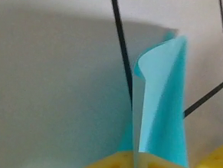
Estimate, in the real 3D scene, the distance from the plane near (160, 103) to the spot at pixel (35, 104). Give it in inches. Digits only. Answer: 2.7
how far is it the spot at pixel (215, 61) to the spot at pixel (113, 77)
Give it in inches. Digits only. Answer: 3.7
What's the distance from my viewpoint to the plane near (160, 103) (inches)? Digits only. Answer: 6.0
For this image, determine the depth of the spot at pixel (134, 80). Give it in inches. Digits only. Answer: 5.3
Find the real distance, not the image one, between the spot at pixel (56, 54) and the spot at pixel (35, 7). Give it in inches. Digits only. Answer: 0.7
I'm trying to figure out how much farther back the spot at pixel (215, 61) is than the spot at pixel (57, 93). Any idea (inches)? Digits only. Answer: 3.3
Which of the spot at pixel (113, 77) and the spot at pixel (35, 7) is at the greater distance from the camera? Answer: spot at pixel (113, 77)
